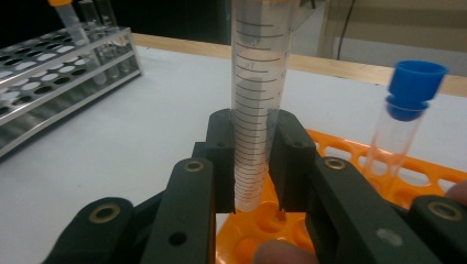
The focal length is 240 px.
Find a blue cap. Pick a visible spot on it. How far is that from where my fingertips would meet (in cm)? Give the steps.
Where the fingertips would meet: at (252, 145), depth ≈ 11.2 cm
Blue cap: at (417, 77), depth ≈ 8.4 cm
Ahead = object depth - fingertip depth = 8.4 - 11.2 = -2.8 cm
Right of the fingertips ≈ 5.7 cm
Down from the fingertips ≈ -2.6 cm
Total distance = √(ahead² + right² + down²) = √((-2.8)² + 5.7² + (-2.6)²) = 6.9 cm
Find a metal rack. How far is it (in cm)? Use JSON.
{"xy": [49, 85], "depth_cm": 27.7}
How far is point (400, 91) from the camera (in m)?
0.089
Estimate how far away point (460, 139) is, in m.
0.233
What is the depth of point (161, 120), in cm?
28.7
